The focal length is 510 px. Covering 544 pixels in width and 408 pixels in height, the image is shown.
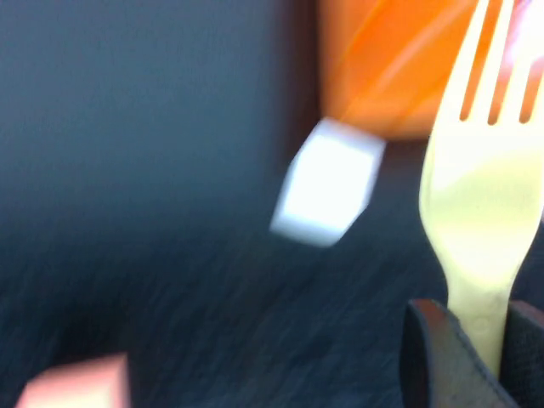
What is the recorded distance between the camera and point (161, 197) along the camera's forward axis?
0.932ft

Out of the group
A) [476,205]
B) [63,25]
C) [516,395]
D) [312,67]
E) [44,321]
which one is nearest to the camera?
[516,395]

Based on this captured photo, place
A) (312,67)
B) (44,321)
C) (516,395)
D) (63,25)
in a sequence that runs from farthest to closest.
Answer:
(312,67), (63,25), (44,321), (516,395)

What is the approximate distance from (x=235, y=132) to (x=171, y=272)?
8.9 centimetres

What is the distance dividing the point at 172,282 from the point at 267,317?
5.6 cm

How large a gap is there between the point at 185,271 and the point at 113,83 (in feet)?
0.37

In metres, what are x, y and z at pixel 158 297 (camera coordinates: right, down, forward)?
(-0.059, 0.046, 0.276)

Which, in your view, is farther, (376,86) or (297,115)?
(297,115)

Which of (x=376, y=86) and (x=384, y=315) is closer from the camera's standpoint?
(x=376, y=86)

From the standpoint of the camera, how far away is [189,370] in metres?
0.27

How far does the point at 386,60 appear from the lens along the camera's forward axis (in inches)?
10.43

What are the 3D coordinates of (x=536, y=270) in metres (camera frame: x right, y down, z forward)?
(0.169, 0.037, 0.327)

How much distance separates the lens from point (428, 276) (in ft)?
1.02

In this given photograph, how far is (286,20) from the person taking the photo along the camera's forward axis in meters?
0.32

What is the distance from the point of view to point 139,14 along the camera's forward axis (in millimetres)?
296

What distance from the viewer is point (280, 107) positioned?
30.8 cm

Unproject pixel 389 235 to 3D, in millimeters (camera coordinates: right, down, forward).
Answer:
(73, 15, 312)

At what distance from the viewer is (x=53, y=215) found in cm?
27.1

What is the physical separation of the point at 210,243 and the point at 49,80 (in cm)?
12.4

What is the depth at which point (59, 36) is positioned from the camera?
0.936ft

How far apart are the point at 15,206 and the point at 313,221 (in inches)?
6.28

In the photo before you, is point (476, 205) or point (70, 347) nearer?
point (476, 205)

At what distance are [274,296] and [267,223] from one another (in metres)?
0.04
